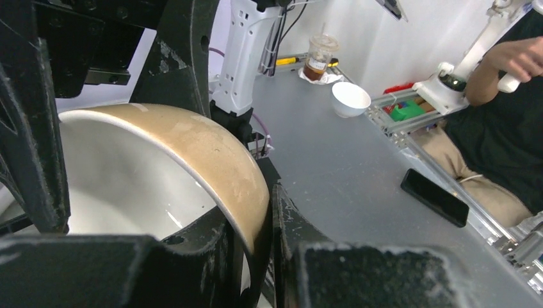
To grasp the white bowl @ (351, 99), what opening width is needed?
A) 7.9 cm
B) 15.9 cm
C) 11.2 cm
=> C) 11.2 cm
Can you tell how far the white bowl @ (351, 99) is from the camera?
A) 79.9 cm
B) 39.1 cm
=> A) 79.9 cm
